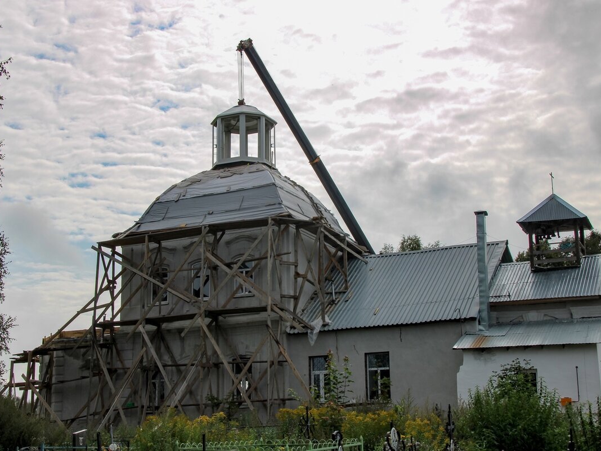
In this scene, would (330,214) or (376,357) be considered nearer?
(376,357)

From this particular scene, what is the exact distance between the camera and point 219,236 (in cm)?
2774

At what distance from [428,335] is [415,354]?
0.70 m

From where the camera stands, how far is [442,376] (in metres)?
23.3

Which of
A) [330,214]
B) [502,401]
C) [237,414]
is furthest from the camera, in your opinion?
[330,214]

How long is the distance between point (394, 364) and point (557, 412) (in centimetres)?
859

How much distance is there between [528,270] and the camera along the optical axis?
26.2 m

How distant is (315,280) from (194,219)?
4882mm

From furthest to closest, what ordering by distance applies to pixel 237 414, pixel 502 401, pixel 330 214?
pixel 330 214 → pixel 237 414 → pixel 502 401

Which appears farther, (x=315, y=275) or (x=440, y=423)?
(x=315, y=275)

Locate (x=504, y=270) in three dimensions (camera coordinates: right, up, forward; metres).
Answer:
(6.84, -1.51, 26.83)

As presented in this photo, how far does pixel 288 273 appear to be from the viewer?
26965 mm

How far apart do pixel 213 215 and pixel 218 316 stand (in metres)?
3.80

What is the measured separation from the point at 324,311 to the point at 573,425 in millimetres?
12272

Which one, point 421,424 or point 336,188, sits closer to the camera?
point 421,424

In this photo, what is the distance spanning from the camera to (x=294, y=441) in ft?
50.7

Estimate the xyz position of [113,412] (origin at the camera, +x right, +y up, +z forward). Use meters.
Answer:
(-6.10, -6.13, 26.40)

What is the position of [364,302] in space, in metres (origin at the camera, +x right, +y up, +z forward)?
(2.13, -2.55, 26.53)

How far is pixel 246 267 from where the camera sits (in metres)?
27.7

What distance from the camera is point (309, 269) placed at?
27.7m

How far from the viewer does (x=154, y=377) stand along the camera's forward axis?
89.3ft

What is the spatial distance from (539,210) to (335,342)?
26.1 ft

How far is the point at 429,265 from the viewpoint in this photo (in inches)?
1096
